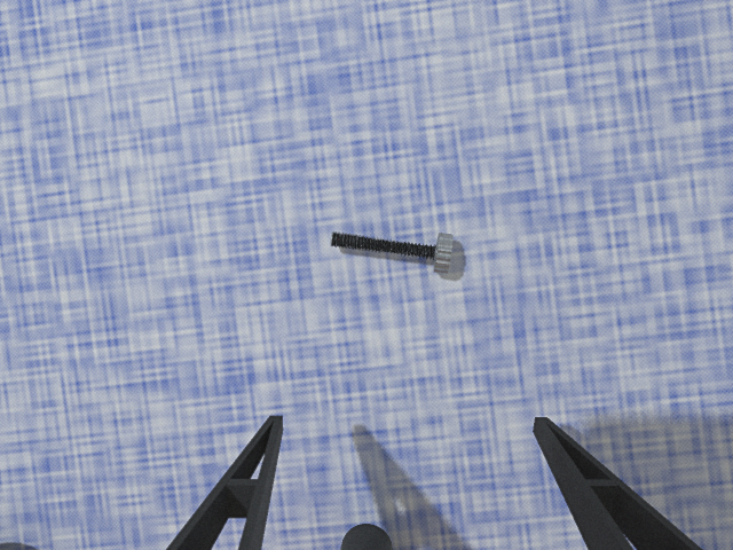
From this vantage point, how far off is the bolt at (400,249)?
Around 15.4 cm.
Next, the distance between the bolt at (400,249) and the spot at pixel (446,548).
The distance is about 9.4 cm.
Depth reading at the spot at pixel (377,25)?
Approximately 16.1 cm.
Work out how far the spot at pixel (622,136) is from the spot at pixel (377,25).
Estimated: 8.2 cm.
